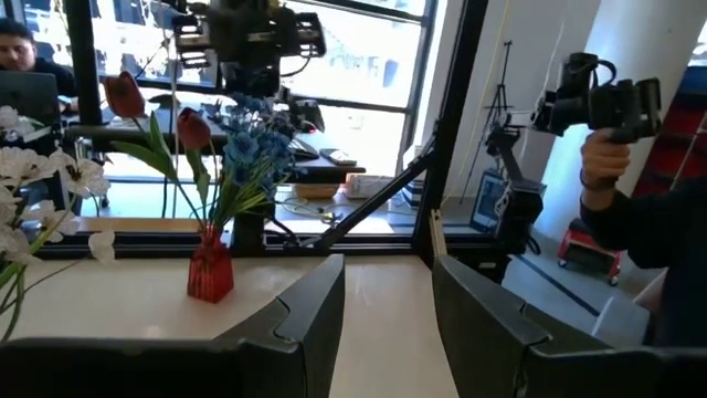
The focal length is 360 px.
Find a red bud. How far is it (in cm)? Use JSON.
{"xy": [192, 127], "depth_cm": 37.4}
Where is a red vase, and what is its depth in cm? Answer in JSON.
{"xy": [210, 285], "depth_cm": 53.1}
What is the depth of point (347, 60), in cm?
331.8
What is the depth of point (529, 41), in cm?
319.9
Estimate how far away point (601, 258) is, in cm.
255.1
